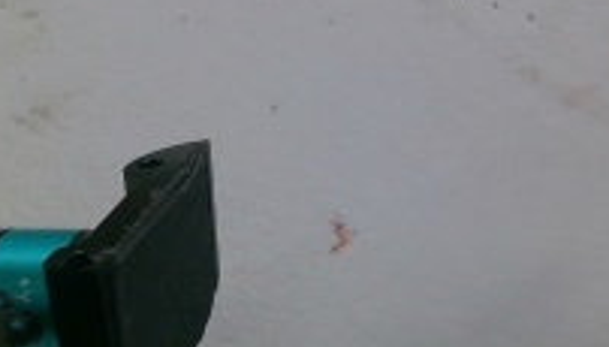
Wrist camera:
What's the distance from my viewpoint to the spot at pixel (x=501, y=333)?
About 158 mm

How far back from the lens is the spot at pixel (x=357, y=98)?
About 214 mm

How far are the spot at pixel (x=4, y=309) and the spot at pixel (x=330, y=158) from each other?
About 133 mm

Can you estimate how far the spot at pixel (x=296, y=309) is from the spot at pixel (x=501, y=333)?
About 51 mm

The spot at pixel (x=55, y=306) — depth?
About 72 mm

